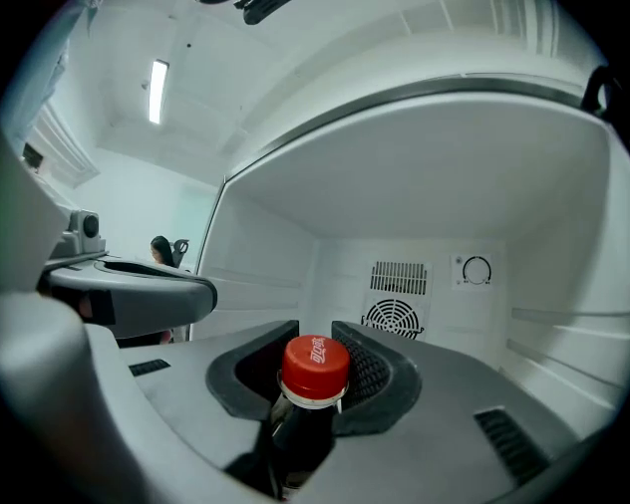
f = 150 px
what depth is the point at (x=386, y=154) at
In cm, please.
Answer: 8.4 centimeters
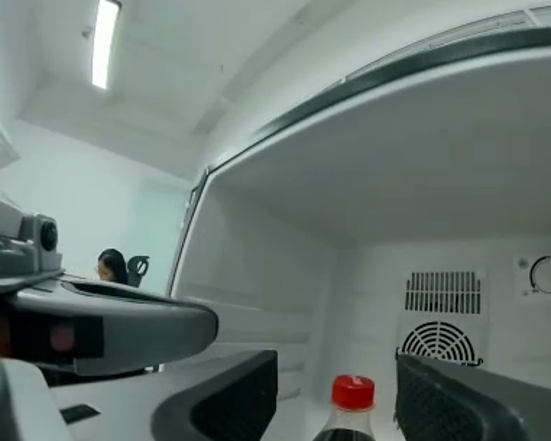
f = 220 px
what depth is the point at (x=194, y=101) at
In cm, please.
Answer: 322.0 centimeters
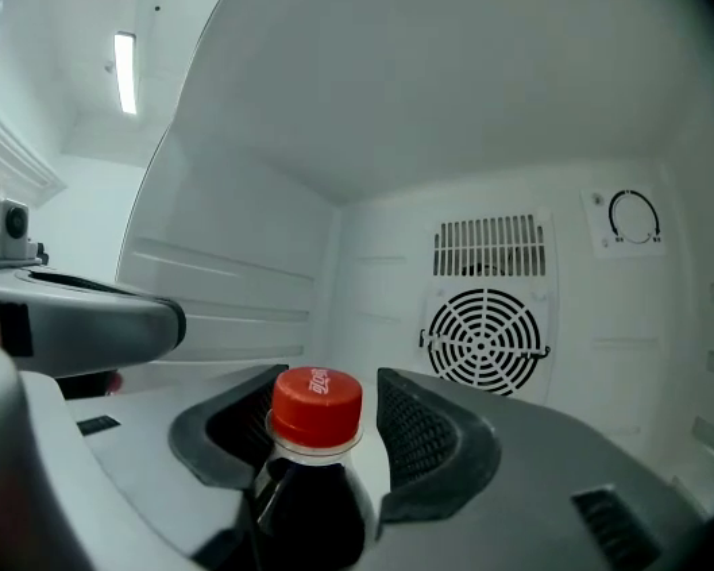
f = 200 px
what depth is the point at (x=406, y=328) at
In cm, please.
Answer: 20.1 centimeters
